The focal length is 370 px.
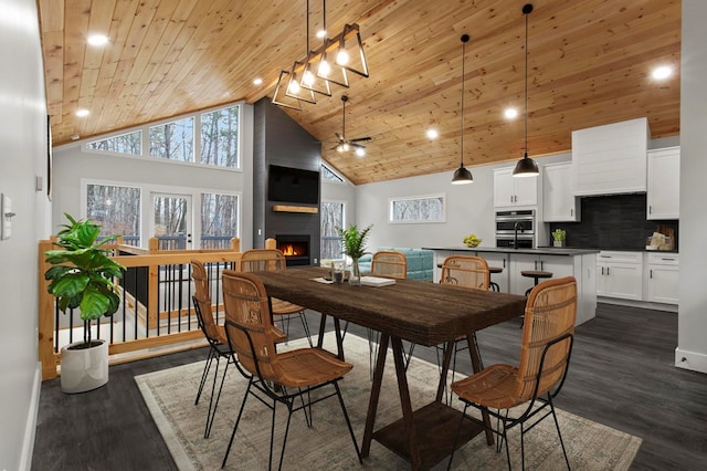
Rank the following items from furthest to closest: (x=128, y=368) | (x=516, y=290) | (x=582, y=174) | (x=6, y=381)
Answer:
(x=582, y=174) > (x=516, y=290) > (x=128, y=368) > (x=6, y=381)

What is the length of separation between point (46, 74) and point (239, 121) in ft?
15.9

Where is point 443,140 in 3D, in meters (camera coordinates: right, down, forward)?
(1.76, -1.85, 7.29)

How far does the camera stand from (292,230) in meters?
8.27

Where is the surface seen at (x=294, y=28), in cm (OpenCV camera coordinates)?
(-74, -259, 465)

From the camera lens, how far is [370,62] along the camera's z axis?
229 inches

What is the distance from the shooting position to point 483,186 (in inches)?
300

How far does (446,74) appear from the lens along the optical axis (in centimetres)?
566

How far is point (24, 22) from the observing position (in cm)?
175

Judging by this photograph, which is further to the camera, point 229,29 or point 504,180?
point 504,180

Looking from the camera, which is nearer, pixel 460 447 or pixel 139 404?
pixel 460 447

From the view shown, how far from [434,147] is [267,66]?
356 cm

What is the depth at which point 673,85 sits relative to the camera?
4.70 meters

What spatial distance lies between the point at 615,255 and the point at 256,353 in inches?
236

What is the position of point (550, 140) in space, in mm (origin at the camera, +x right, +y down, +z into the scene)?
(3348, -1604, 6324)

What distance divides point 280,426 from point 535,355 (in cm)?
148

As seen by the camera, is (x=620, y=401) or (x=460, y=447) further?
(x=620, y=401)

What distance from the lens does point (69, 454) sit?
6.22 ft

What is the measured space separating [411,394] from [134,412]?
1790 mm

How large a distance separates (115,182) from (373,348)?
18.8 ft

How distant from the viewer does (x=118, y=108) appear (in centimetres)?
521

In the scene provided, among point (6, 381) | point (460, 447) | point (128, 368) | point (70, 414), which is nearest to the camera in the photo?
point (6, 381)

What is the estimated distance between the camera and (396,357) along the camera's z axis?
5.68 ft
